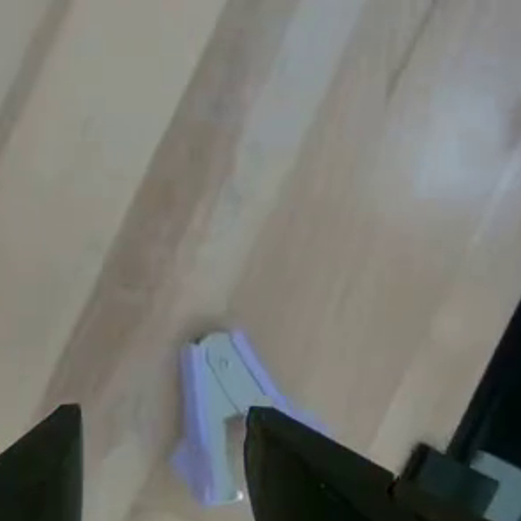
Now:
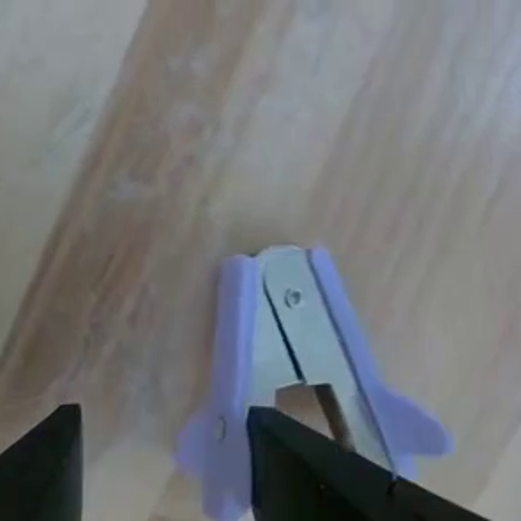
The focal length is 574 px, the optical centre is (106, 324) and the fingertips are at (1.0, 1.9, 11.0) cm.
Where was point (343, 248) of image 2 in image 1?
[253, 330]
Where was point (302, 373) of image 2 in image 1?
[237, 407]
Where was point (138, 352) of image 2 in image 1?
[126, 395]
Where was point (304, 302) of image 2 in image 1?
[231, 364]
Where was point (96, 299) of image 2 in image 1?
[103, 361]
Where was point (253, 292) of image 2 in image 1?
[198, 358]
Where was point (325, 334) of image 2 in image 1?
[248, 382]
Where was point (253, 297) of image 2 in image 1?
[198, 361]
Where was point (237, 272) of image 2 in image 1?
[188, 346]
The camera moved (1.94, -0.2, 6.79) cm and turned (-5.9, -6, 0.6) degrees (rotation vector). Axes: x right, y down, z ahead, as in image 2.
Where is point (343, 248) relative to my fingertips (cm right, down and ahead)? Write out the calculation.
In image 1: (253, 330)
Lens distortion: small, but there's too little parallax to triangulate reliably
Estimated depth ≈ 12.2 cm
Right of the camera = (x − centre x) × depth / focal length = (343 − 106) × 12.2 / 574 = 5.0 cm
Down from the camera = (y − centre y) × depth / focal length = (248 − 324) × 12.2 / 574 = -1.6 cm
Offset = (right, down, depth) − fingertips = (5.0, -1.6, 12.2) − (1.0, 1.9, 11.0) = (4.0, -3.5, 1.2) cm
Between the fingers? no
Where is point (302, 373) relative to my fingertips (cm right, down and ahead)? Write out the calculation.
In image 1: (237, 407)
Lens distortion: small
Corrected for the turn = (237, 407) rotated by (5.9, 6, -0.6) degrees = (301, 347)
Disparity in y = 347 − 373 = -26 px
Pixels from centre = 347 − 324 = 23 px
Depth = (focal length × move down − pixels from centre × move ahead) / disparity = (574 × (-0.2) − 23 × 6.79) / (-26) = (-114.8 − 156.17) / (-26) = -270.97 / (-26) = 10.4 cm
Right of the camera = (x − centre x) × depth / focal length = (302 − 106) × 10.4 / 574 = 3.6 cm
Down from the camera = (y − centre y) × depth / focal length = (373 − 324) × 10.4 / 574 = 0.9 cm
Offset = (right, down, depth) − fingertips = (3.6, 0.9, 10.4) − (1.0, 1.9, 11.0) = (2.6, -1.0, -0.6) cm
Between the fingers? maybe
